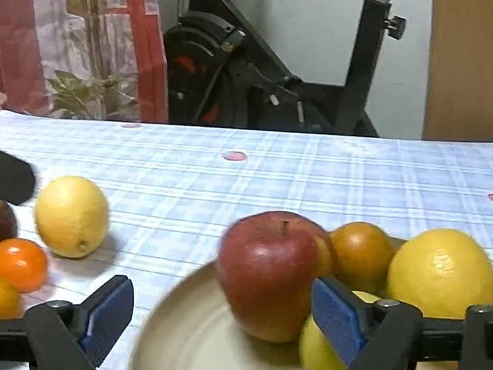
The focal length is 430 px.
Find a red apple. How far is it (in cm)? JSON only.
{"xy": [267, 272], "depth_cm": 19.0}
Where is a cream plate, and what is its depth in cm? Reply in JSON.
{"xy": [189, 350], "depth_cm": 21.2}
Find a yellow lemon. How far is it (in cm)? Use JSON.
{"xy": [440, 275], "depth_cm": 17.8}
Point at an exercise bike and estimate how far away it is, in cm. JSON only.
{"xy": [253, 48], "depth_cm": 119.0}
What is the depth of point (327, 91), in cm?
108.6
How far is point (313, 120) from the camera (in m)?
1.12
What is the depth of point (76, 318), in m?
0.09
